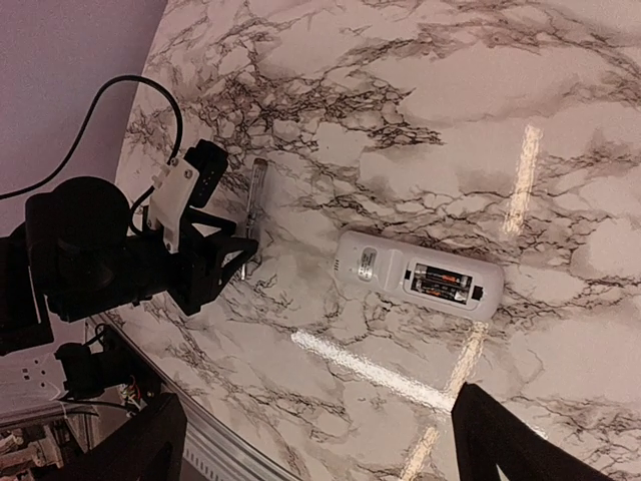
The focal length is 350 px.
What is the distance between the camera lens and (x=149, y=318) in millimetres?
491

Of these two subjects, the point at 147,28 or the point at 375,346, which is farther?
the point at 147,28

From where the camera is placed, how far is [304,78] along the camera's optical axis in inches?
13.47

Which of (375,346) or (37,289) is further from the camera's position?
(375,346)

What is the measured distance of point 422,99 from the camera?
27.6 cm

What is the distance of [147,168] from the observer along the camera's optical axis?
502mm

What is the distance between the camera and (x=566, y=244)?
0.697 feet

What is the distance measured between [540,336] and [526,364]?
0.083ft

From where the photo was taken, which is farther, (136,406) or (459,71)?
(136,406)

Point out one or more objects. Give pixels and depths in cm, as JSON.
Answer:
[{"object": "remote control", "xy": [418, 276], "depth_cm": 25.8}]

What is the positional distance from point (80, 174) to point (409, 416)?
0.664 meters

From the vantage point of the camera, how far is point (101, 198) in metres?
0.192

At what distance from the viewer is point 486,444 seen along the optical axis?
0.073 metres

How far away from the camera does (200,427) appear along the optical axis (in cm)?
42.5

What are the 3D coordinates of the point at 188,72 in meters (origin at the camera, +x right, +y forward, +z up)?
(-0.186, 0.456, 0.247)

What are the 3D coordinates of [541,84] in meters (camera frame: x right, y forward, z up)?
(0.186, 0.219, 0.124)

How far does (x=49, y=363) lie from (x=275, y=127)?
45.3 centimetres

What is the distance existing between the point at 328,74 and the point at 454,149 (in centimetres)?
15.3
